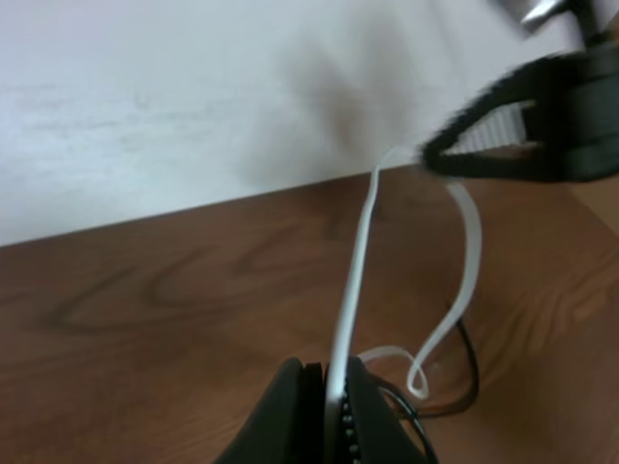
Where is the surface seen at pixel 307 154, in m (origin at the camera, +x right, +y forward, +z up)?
(-0.002, 0.574, 0.107)

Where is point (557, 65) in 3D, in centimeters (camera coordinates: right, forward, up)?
(12.5, 20.5, 8.4)

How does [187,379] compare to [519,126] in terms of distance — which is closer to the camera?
[519,126]

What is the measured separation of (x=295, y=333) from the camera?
46.4 centimetres

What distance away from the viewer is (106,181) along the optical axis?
0.445 m

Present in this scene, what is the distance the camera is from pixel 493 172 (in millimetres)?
233

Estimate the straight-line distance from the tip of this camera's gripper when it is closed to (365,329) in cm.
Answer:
40.9

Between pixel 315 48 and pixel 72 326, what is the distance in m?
0.373

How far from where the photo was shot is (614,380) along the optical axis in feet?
1.759

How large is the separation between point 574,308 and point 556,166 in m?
0.498

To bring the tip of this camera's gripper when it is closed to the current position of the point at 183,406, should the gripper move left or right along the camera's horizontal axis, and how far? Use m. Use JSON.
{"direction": "left", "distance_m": 0.118}

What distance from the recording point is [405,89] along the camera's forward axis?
1.873 feet

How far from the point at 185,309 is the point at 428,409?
0.282 m

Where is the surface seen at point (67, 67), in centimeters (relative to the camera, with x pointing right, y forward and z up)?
(-19.5, 34.2, 13.3)

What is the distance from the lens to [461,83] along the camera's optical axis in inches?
24.50

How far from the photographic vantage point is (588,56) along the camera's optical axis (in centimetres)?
19.6

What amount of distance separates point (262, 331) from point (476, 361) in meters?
0.263

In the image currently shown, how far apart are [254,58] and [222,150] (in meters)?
0.115

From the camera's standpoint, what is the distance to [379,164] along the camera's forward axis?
2.228 feet

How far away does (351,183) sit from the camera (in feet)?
2.150

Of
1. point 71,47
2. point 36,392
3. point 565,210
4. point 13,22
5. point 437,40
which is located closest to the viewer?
point 13,22

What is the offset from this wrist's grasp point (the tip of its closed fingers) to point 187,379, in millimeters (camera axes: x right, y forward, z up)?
(-119, 308, -108)

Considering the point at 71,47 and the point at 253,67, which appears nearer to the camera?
the point at 71,47

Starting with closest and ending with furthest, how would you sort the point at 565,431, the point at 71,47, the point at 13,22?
the point at 13,22 → the point at 71,47 → the point at 565,431

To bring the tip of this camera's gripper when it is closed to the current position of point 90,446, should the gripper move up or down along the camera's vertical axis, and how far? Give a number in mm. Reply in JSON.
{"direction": "down", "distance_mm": 144}

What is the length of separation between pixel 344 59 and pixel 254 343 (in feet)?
1.089

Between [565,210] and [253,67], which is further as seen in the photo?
[565,210]
